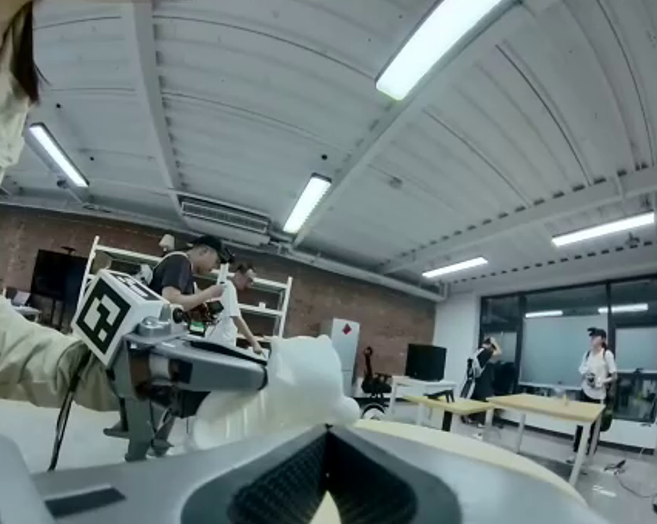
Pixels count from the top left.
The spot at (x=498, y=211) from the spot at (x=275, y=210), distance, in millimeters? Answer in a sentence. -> The estimated distance from the spot at (x=275, y=210) to the spot at (x=498, y=211) is 3092 mm.
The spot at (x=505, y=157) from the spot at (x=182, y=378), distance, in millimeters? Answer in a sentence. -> The estimated distance from the spot at (x=182, y=378) to the spot at (x=505, y=157) is 2764 mm.
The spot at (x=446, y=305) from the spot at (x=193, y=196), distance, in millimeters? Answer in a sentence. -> The estimated distance from the spot at (x=193, y=196) to the spot at (x=446, y=305) is 5585 mm.
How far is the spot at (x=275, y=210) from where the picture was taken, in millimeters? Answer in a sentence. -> The spot at (x=275, y=210) appears at a camera distance of 3565 mm.
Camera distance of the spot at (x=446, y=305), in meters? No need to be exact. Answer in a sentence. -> In camera coordinates, the spot at (x=446, y=305) has a depth of 5.22 m.
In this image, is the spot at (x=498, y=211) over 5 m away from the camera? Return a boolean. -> false
